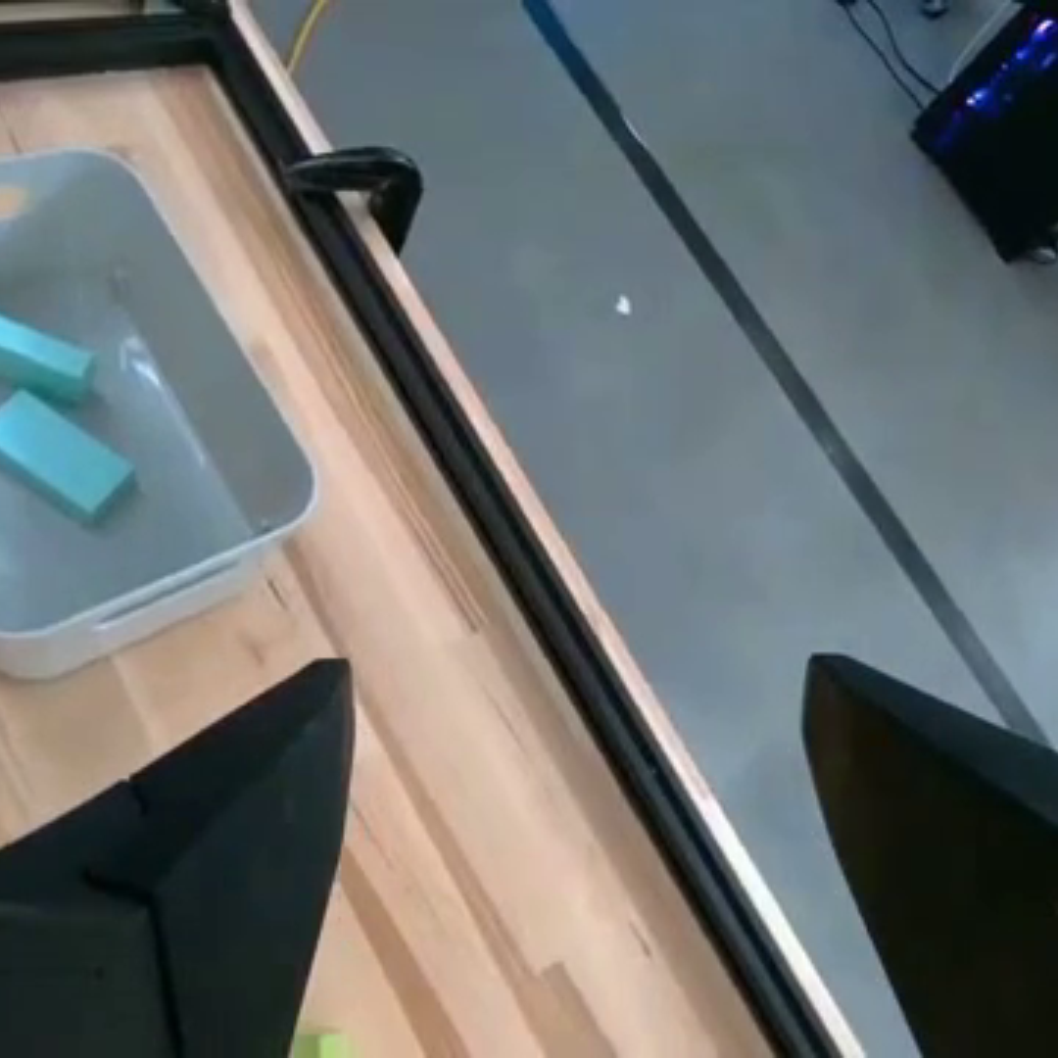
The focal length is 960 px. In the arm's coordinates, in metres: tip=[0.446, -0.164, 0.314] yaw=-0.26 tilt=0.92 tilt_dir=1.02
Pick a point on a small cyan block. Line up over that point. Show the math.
Small cyan block: at (33, 442)
Going straight down, the gripper lands at: (244, 950)
Gap right in the image ≈ -0.118 m
Gap up in the image ≈ 0.194 m
Image right, in the arm's axes = (cos(yaw), sin(yaw)) = (cos(-0.26), sin(-0.26)) = (0.966, -0.257)
Image up, in the arm's axes = (-sin(yaw), cos(yaw)) = (0.257, 0.966)
Move = gap right · image right + gap up · image up = -0.118 · (0.966, -0.257) + 0.194 · (0.257, 0.966) = (-0.064, 0.218) m
Target = tip + move = (0.446, -0.164) + (-0.064, 0.218) = (0.382, 0.054) m
Distance to move = √((-0.064)² + 0.218²) = 0.227 m
Lined up already (within 0.02 m)? 0.227 ≥ 0.02, so no
